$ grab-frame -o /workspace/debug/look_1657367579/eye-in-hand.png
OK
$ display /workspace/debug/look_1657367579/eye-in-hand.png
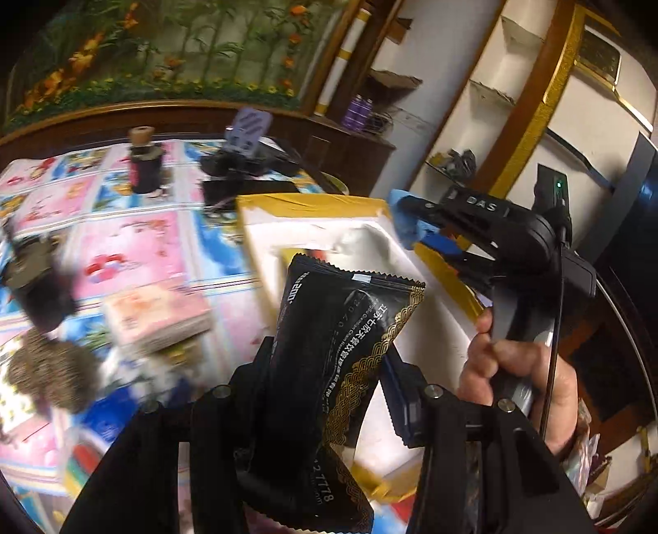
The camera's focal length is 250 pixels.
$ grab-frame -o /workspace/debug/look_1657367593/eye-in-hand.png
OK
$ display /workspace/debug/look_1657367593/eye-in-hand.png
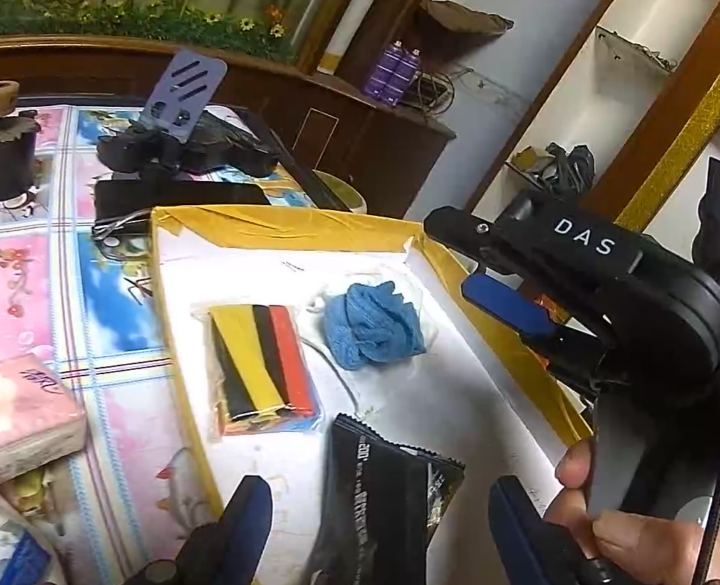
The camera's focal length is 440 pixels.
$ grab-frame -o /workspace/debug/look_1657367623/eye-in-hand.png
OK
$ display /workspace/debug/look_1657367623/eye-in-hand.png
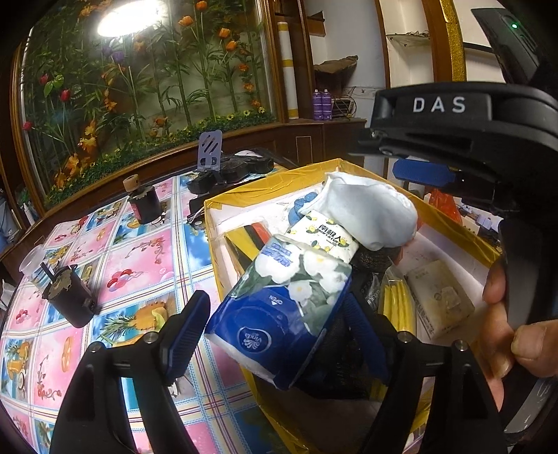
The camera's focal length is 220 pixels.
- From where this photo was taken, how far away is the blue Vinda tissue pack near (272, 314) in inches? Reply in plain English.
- 4.0 inches or so.
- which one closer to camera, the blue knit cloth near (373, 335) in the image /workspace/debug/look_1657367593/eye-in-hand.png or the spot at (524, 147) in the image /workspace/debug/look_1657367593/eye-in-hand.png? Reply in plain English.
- The blue knit cloth near (373, 335) in the image /workspace/debug/look_1657367593/eye-in-hand.png is the nearer one.
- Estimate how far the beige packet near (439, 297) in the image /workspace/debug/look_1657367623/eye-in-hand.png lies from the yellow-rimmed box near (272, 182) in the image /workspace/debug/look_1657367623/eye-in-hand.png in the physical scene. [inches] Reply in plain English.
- My estimate is 10.5 inches.
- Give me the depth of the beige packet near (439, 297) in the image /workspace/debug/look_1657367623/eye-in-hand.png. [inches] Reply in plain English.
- I'd say 5.2 inches.
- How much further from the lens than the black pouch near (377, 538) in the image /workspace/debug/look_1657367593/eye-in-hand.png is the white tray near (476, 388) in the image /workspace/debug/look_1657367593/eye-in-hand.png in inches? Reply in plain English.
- Roughly 6.1 inches farther from the camera.
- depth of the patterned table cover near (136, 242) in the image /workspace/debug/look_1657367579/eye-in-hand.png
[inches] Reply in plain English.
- Roughly 8.5 inches from the viewpoint.
